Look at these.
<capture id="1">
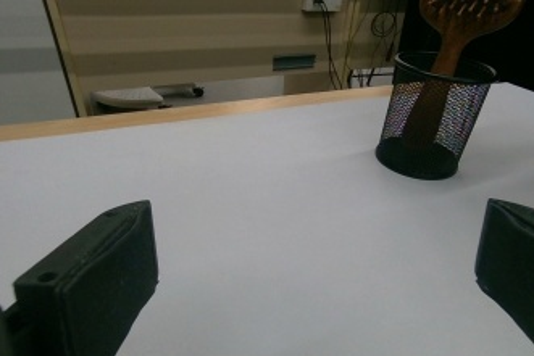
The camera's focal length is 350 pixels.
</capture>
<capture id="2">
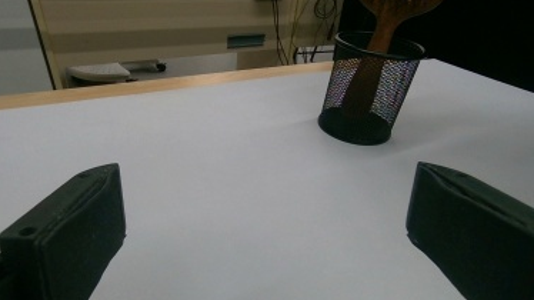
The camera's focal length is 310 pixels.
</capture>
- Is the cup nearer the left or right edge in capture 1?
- Right.
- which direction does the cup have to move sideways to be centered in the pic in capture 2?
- Left.
